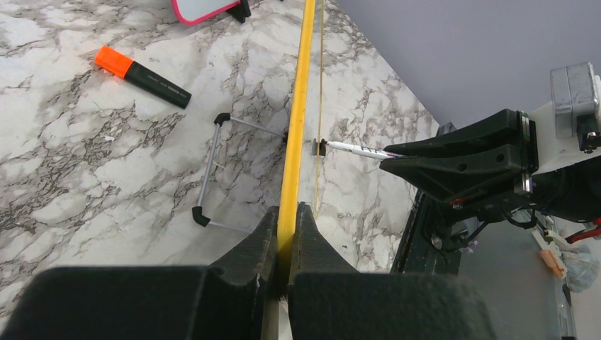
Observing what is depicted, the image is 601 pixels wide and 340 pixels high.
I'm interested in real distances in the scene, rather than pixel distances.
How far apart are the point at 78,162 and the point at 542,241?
1106 mm

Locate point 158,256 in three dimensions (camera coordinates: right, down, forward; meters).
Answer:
(-0.145, 0.082, 0.304)

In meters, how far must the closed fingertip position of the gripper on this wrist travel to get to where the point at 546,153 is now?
0.224

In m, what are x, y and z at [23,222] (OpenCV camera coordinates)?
(-0.236, 0.041, 0.254)

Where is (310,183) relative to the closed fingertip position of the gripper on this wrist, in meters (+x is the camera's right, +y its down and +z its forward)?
(0.018, -0.005, 0.309)

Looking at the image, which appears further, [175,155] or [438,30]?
[438,30]

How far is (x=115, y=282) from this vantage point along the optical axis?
33 millimetres

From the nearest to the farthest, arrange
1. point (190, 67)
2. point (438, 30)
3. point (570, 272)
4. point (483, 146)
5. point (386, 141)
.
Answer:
1. point (483, 146)
2. point (190, 67)
3. point (386, 141)
4. point (438, 30)
5. point (570, 272)

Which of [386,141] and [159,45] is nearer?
[159,45]

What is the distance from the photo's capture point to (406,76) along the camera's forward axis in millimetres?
809

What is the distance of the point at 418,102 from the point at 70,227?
76.2 cm

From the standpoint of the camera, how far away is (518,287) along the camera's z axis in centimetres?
70.3

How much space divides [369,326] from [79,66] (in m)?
0.413

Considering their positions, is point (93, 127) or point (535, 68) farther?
point (535, 68)

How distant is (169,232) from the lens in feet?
1.047

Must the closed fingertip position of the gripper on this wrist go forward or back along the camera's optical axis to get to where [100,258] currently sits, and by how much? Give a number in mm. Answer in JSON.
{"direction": "forward", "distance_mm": 127}

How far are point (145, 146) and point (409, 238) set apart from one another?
1.445 feet

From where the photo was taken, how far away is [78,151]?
299mm

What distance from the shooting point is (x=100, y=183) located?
11.78 inches

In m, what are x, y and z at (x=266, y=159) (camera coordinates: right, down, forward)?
(-0.051, -0.019, 0.430)

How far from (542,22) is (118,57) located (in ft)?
2.522

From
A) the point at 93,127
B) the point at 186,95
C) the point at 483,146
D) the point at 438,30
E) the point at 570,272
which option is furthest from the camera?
the point at 570,272

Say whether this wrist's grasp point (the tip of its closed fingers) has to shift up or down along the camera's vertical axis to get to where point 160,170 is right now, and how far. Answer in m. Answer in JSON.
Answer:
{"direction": "up", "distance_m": 0.022}

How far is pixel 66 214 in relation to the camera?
0.274 m

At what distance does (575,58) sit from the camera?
62.7 centimetres

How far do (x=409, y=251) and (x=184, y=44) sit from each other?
47.8 cm

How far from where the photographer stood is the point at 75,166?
0.958 feet
